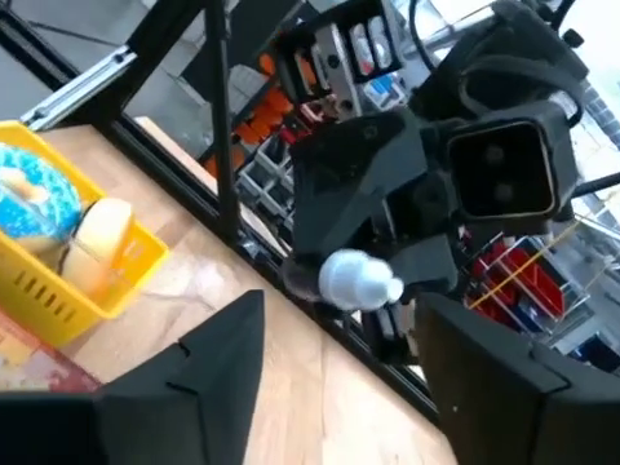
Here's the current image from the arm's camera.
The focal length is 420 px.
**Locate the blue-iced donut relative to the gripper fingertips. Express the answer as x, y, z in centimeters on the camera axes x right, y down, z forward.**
-16.5, -2.7, 13.9

